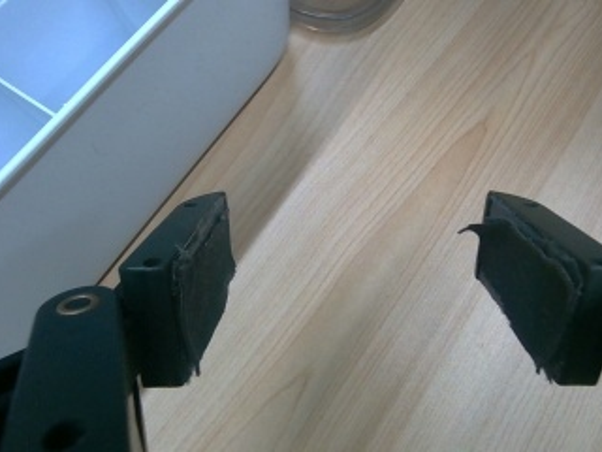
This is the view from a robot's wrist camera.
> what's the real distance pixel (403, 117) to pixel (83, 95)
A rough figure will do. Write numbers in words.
one hundred thirty-eight millimetres
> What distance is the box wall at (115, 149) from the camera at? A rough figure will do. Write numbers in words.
one hundred thirty-eight millimetres
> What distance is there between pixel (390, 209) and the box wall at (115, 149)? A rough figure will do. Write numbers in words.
one hundred twelve millimetres
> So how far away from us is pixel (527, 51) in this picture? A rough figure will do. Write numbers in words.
two hundred four millimetres
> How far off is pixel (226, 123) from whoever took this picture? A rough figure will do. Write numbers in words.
one hundred ninety-five millimetres
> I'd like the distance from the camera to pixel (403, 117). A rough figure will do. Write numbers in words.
one hundred ninety-seven millimetres
